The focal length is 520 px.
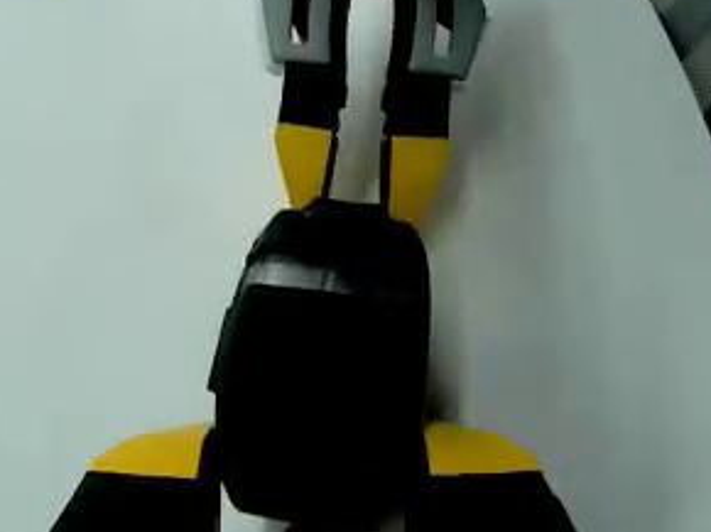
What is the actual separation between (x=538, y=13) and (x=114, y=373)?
1.075 feet

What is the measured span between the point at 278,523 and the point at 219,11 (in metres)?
0.287

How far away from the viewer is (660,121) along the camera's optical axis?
26.3 cm

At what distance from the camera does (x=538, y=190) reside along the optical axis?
23.6cm

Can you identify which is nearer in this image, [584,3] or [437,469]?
[437,469]

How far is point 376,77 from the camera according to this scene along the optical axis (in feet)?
0.867

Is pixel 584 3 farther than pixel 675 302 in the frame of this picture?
Yes

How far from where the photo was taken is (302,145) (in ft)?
0.595

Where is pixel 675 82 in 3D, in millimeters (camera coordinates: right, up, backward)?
(216, 113, -281)

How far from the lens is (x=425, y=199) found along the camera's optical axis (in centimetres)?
19.3

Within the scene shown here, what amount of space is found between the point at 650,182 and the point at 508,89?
0.095 metres

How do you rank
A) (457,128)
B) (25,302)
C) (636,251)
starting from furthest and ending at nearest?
(457,128)
(636,251)
(25,302)

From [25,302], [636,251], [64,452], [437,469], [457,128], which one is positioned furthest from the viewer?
[457,128]

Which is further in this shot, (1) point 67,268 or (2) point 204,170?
(2) point 204,170

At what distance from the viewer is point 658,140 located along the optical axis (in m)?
0.255

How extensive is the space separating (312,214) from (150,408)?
0.113 meters

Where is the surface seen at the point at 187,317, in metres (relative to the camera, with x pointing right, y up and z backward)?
(-0.066, -0.022, -0.198)

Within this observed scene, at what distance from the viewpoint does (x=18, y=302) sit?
19.3cm

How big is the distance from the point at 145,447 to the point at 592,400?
0.169 m

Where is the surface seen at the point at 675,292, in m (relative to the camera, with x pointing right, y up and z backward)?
(0.152, -0.018, -0.213)

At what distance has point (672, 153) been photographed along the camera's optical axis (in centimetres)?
25.2

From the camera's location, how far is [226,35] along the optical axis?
0.279 metres

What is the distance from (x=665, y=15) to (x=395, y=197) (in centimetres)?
30.2
